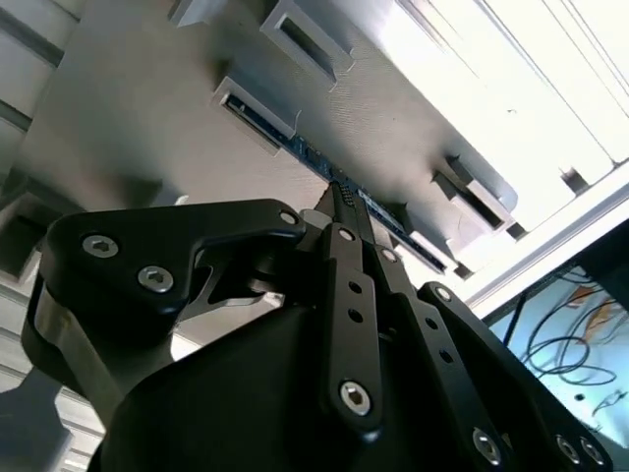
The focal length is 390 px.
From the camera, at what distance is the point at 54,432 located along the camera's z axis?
0.332ft

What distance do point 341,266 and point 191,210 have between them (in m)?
0.041

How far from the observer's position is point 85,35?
0.535 ft

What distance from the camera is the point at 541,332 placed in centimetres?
128.8

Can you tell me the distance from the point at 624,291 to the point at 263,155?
1035mm

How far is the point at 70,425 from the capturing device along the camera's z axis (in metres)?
0.328

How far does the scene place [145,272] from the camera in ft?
0.250

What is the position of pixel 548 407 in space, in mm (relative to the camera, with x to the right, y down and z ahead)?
(54, 40, 89)

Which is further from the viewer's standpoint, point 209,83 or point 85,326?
point 209,83

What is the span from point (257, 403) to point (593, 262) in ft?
3.506

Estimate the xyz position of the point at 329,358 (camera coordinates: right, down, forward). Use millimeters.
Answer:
(3, 23, 71)

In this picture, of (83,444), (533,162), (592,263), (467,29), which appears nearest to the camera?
(467,29)

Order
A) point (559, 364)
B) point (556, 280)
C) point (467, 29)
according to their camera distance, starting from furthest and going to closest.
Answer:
1. point (559, 364)
2. point (556, 280)
3. point (467, 29)

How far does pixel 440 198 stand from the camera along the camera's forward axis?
0.207 meters

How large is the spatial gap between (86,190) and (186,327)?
0.108m

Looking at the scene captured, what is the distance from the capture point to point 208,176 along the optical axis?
7.81 inches

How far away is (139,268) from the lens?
0.251 ft

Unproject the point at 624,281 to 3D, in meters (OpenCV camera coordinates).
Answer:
(0.713, 0.112, 0.882)

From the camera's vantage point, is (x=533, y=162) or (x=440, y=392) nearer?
(x=440, y=392)

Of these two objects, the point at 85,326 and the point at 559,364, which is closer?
the point at 85,326

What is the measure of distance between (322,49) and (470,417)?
129mm

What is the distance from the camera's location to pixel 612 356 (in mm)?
1368

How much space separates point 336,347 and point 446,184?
13.8 centimetres
